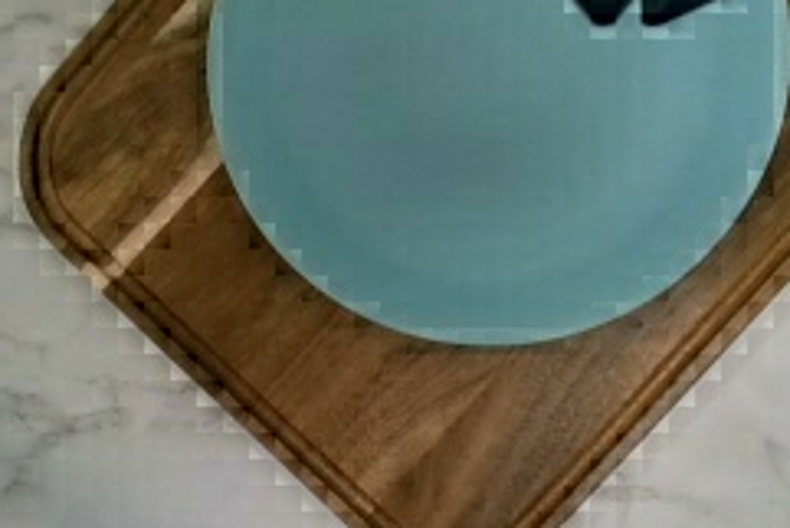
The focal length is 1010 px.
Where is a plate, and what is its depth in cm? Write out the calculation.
Location: (493, 155)
Endpoints: (210, 45), (745, 200)
Apparent span = sqrt((745 - 210)^2 + (200 - 45)^2) = 557 px
Actual span ≈ 24.5 cm
Distance from the camera = focal length * actual span / apparent span = 1010 * 24.5 / 557 = 44.4 cm
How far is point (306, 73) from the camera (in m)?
0.464
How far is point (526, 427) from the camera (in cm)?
45.9
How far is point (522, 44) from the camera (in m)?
0.458
